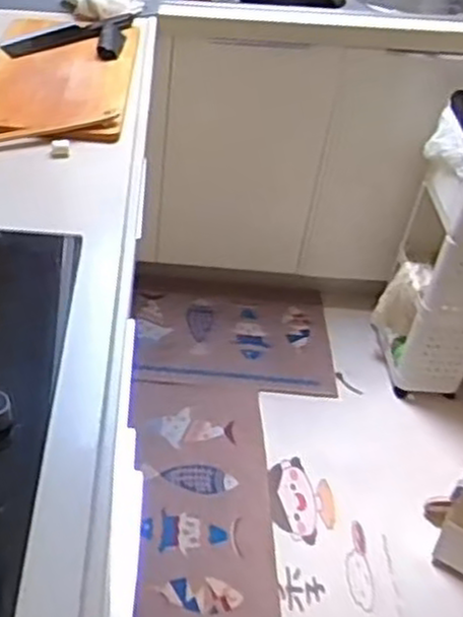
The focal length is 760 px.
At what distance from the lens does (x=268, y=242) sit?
1970 mm

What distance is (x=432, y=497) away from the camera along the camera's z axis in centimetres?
174.6

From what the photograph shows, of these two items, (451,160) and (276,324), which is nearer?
(451,160)

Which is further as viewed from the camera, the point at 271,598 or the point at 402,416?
the point at 402,416

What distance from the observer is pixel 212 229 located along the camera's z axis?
6.438 ft

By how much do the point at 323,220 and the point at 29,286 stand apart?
1048 millimetres

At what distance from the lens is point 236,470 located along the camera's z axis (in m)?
1.765

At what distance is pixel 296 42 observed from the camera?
1.668m

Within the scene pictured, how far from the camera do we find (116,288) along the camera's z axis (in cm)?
95.2

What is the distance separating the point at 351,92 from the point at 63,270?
0.969 metres

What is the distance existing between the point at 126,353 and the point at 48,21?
88.4cm

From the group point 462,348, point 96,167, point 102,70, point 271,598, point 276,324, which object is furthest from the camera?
point 276,324

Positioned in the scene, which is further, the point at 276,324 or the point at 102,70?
the point at 276,324

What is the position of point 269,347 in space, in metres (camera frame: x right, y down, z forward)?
(0.090, 0.092, 2.022)

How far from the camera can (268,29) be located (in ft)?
5.399

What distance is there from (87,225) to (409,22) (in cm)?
97.1

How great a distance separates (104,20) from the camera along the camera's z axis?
1.454 m

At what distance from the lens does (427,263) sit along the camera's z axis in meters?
1.833

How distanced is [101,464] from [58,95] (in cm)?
70.9

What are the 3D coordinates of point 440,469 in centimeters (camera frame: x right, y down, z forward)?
(43.9, 33.8, 180.3)

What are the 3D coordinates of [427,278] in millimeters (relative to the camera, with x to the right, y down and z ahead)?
(423, -75, 1779)

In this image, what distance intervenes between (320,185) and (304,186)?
3.8 centimetres

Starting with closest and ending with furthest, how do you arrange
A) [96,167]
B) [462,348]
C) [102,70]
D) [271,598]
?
1. [96,167]
2. [102,70]
3. [271,598]
4. [462,348]
